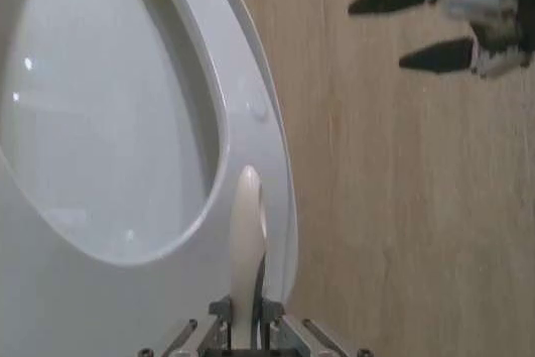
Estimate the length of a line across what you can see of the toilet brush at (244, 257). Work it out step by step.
Actual size ≈ 2.0 cm
Opposite edges: (230, 257), (265, 257)
Size in the image = 265 − 230 = 35 px
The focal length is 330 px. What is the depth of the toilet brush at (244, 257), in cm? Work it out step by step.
Depth = focal length × actual size ÷ size in the image = 330 × 2.0 ÷ 35 = 18.9 cm
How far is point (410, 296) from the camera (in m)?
0.540
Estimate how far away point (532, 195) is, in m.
0.431
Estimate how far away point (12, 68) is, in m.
0.273
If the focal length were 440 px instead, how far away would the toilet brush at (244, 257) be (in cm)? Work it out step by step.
Depth = focal length × actual size ÷ size in the image = 440 × 2.0 ÷ 35 = 25.1 cm
